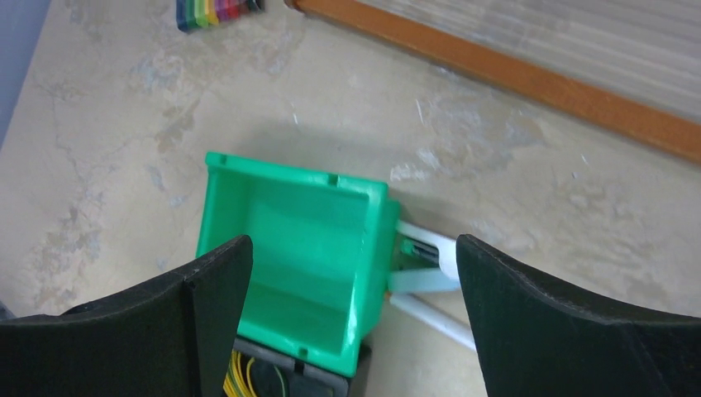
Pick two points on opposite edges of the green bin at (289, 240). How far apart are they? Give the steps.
Real size ≈ 11.9 cm
Edge pixels: (274, 348), (305, 169)
Apparent size = √((305 - 274)² + (348 - 169)²) = 182 px
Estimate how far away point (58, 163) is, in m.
0.448
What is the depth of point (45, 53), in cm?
46.8
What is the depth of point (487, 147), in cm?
27.1
